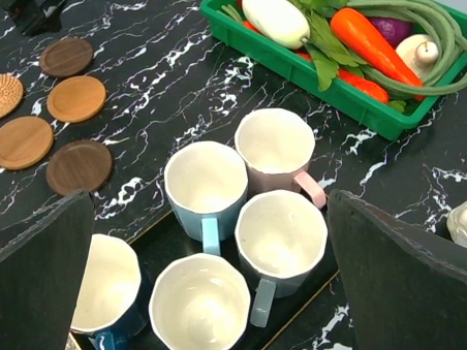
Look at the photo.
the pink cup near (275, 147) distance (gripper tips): 30.4 centimetres
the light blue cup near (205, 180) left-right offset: left: 1.0 centimetres
